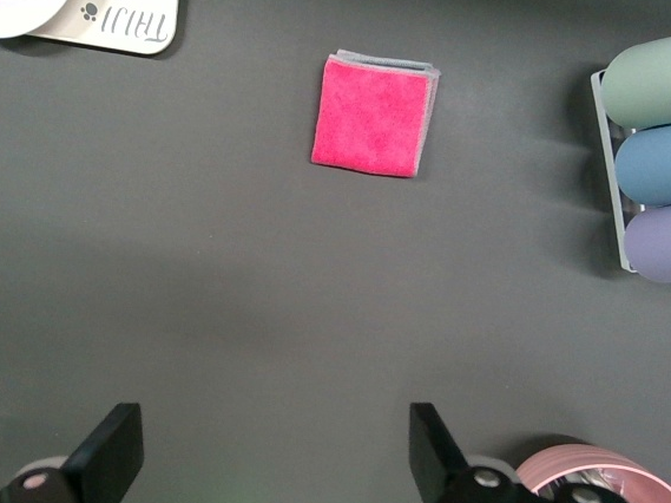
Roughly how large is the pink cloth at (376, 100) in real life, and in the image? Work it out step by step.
Physical size ≈ 12.5 cm
Edges: (365, 173), (383, 58)
Size in the image = sqrt((383 - 365)^2 + (173 - 58)^2) = 116 px
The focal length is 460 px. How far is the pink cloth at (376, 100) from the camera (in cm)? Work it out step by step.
Depth = focal length * physical size / size in the image = 460 * 12.5 / 116 = 49.6 cm
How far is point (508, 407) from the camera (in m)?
0.566
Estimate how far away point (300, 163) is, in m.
0.535
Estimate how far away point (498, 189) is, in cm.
51.7
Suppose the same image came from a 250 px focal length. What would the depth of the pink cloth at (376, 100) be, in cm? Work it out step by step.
Depth = focal length * physical size / size in the image = 250 * 12.5 / 116 = 26.9 cm
